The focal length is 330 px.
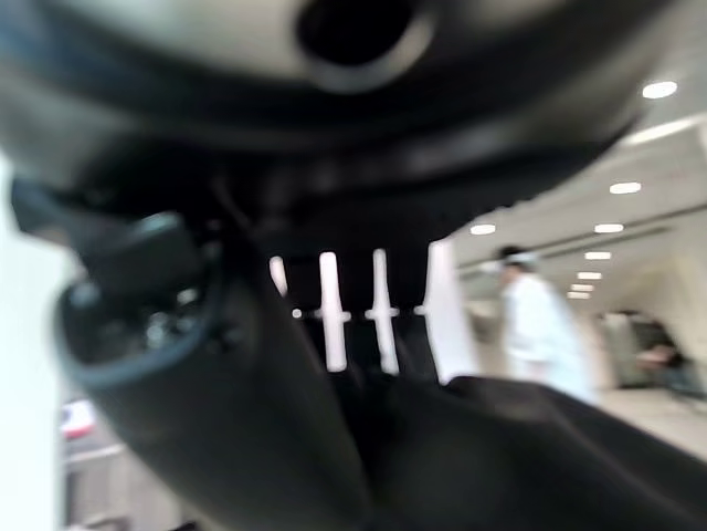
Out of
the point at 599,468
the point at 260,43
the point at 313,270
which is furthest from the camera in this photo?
the point at 313,270

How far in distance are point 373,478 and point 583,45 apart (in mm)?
87

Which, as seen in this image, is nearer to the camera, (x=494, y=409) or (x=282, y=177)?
(x=282, y=177)

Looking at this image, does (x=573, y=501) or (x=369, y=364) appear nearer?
(x=573, y=501)

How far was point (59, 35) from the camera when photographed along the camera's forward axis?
0.126 feet

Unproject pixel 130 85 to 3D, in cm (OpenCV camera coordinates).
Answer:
(-2.8, -2.4, 4.3)

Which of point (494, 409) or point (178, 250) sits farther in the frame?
point (494, 409)

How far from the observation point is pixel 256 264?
0.06m

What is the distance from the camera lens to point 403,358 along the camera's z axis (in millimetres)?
116

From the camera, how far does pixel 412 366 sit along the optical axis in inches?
4.52

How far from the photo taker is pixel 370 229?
70 mm

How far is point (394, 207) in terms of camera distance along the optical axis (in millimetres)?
63

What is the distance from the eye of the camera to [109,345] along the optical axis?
54 mm

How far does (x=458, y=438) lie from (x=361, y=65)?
0.07 m

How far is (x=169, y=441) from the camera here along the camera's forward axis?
5.6 cm

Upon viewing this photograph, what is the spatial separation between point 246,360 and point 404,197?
4.0 cm

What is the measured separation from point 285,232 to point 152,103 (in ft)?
0.09

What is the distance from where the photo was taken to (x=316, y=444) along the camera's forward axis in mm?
67

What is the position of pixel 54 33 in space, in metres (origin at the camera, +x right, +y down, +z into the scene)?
(-0.035, -0.028, 0.038)

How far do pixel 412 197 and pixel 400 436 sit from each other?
53 millimetres

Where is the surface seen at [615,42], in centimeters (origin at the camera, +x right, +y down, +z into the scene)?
(3.5, -3.1, 4.4)

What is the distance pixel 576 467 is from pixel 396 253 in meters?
0.07

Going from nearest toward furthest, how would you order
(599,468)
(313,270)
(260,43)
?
(260,43) < (599,468) < (313,270)
